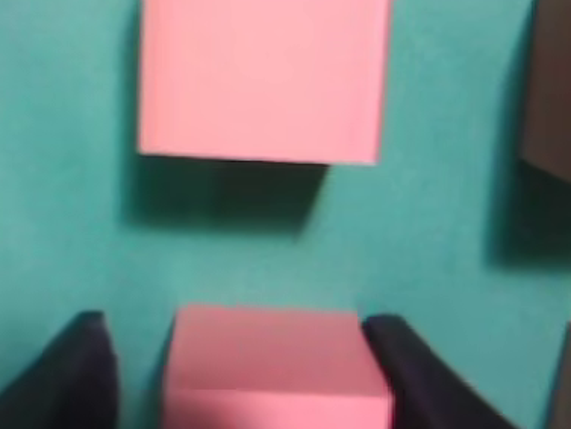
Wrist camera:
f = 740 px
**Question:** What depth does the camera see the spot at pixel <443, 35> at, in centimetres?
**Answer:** Estimated at 11.7 centimetres.

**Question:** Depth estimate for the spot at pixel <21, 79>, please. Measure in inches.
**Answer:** The depth is 4.5 inches.

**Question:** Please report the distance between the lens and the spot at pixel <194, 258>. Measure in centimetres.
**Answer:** Approximately 12.3 centimetres.

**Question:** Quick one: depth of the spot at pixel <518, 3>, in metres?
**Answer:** Looks like 0.116 metres.

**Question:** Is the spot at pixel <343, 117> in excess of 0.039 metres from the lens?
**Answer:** Yes.

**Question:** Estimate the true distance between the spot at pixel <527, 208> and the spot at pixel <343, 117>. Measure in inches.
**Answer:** I'd say 2.0 inches.

